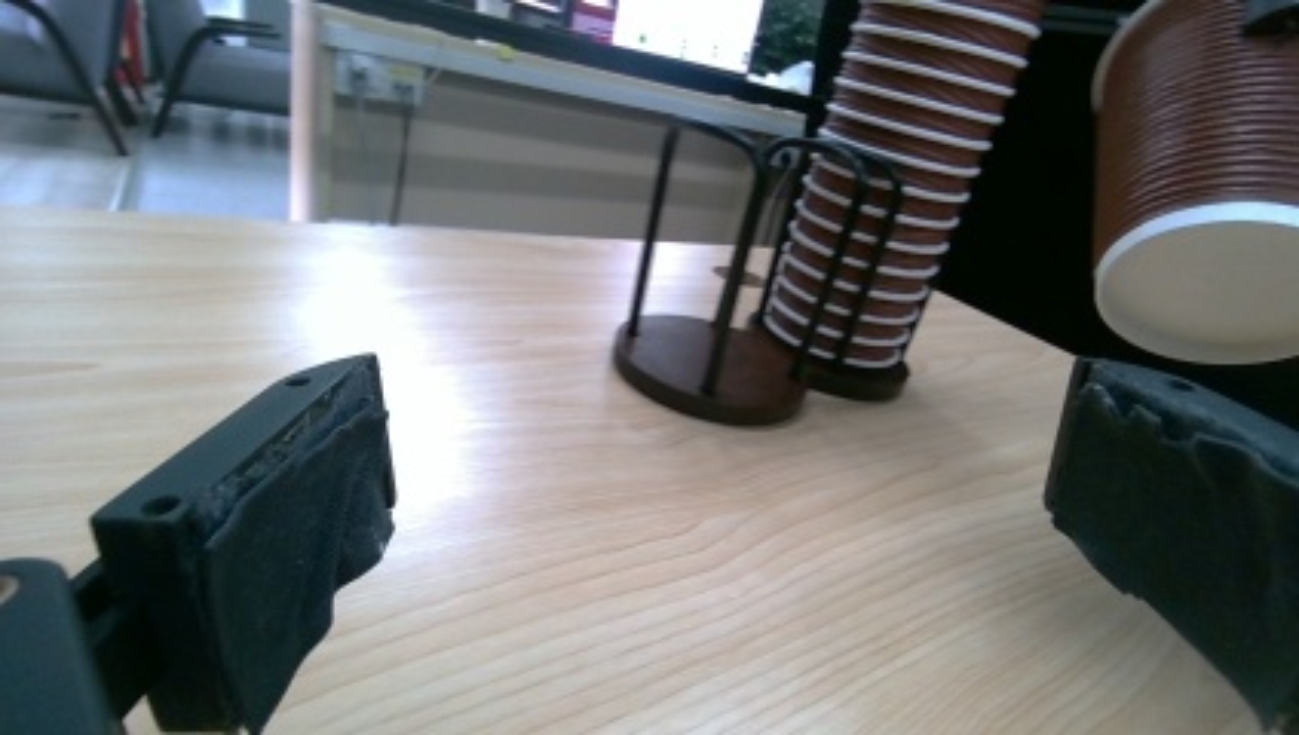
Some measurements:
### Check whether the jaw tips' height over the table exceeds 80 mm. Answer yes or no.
yes

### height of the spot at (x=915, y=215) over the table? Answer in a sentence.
Relative to the table, the height of the spot at (x=915, y=215) is 108 mm.

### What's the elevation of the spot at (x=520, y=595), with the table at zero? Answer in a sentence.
Measured up from the table, the spot at (x=520, y=595) is at 0 mm.

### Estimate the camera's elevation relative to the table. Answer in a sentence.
The lens's height over the table is 153 mm.

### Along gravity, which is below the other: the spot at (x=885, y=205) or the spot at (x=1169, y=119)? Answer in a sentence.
The one that's lower is the spot at (x=885, y=205).

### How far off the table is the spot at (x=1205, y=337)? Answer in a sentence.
The spot at (x=1205, y=337) is 112 mm above the table.

